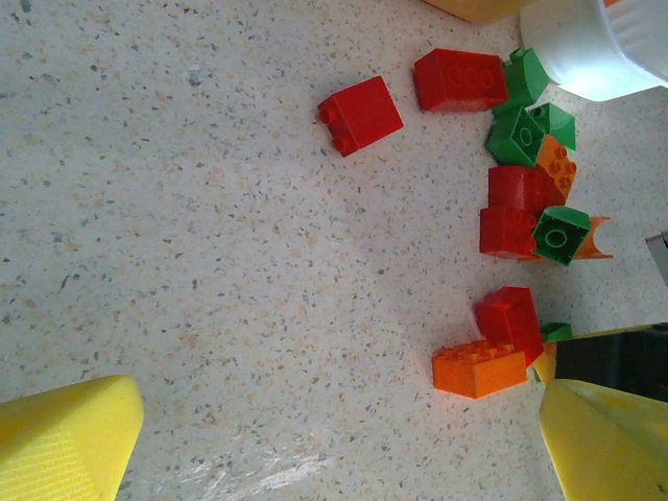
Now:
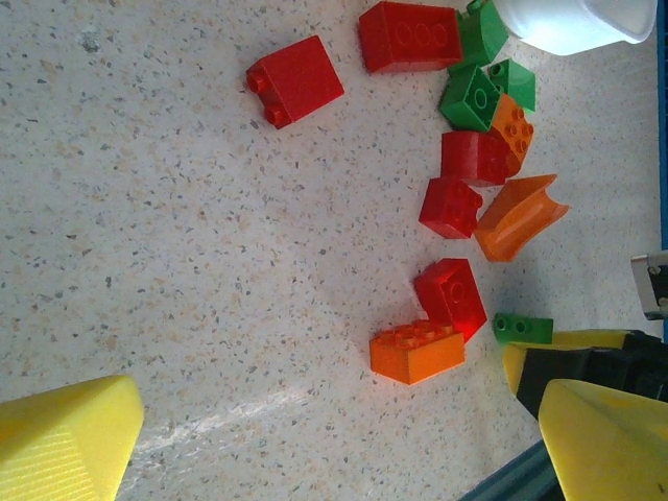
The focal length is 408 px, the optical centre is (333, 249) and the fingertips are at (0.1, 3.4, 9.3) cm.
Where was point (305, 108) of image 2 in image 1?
[370, 137]
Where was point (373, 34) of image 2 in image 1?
[427, 76]
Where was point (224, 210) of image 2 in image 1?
[296, 226]
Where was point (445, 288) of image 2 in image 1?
[508, 313]
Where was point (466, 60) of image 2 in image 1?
[510, 101]
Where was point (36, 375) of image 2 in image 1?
[128, 364]
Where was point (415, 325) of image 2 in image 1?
[475, 344]
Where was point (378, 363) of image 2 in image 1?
[441, 379]
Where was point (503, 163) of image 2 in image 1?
[548, 197]
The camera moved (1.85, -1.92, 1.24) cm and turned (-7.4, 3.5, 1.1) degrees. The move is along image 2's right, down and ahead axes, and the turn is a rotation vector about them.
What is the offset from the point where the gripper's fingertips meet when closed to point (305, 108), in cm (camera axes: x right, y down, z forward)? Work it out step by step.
Match in image 1: (370, 137)
Lens distortion: small
Corrected for the turn = (370, 137) rotated by (7.4, -3.5, -1.1) degrees = (343, 78)
Parallax in x = 343 − 305 = 38 px
Pixels from centre = 343 − 333 = 10 px
Depth = (focal length × move right − pixels from centre × move ahead) ÷ parallax = (408 × 1.85 − 10 × 1.24) ÷ 38 = (754.8 − 12.4) ÷ 38 = 742.4 ÷ 38 = 19.5 cm
Right of the camera = (x − centre x) × depth ÷ focal length = (305 − 333) × 19.5 ÷ 408 = -1.3 cm
Down from the camera = (y − centre y) × depth ÷ focal length = (108 − 249) × 19.5 ÷ 408 = -6.7 cm
Offset = (right, down, depth) − fingertips = (-1.3, -6.7, 19.5) − (0.1, 3.4, 9.3) = (-1.4, -10.1, 10.2) cm
Would the fingertips close on that exact spot? no
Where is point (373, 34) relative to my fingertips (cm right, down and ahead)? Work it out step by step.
Match in image 1: (427, 76)
Lens distortion: small
Corrected for the turn = (427, 76) rotated by (7.4, -3.5, -1.1) degrees = (402, 11)
Parallax in x = 402 − 373 = 29 px
Pixels from centre = 402 − 333 = 69 px
Depth = (focal length × move right − pixels from centre × move ahead) ÷ parallax = (408 × 1.85 − 69 × 1.24) ÷ 29 = (754.8 − 85.56) ÷ 29 = 669.24 ÷ 29 = 23.1 cm
Right of the camera = (x − centre x) × depth ÷ focal length = (373 − 333) × 23.1 ÷ 408 = 2.3 cm
Down from the camera = (y − centre y) × depth ÷ focal length = (34 − 249) × 23.1 ÷ 408 = -12.2 cm
Offset = (right, down, depth) − fingertips = (2.3, -12.2, 23.1) − (0.1, 3.4, 9.3) = (2.2, -15.6, 13.8) cm
Would the fingertips close on that exact spot? no
